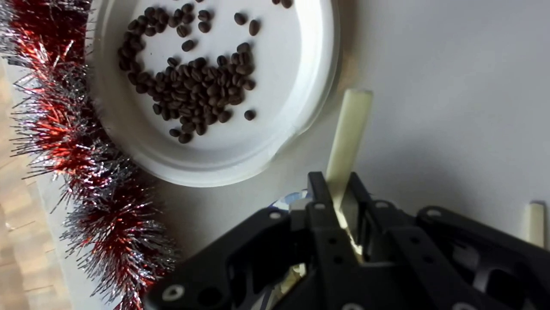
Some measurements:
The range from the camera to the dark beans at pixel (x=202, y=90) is 27 centimeters.
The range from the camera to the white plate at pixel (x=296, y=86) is 25 centimeters.
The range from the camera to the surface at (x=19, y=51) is 27 centimeters.
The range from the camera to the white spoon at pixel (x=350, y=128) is 14 centimeters.
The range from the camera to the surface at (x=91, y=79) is 28 centimeters.
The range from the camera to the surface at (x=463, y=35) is 22 centimeters.
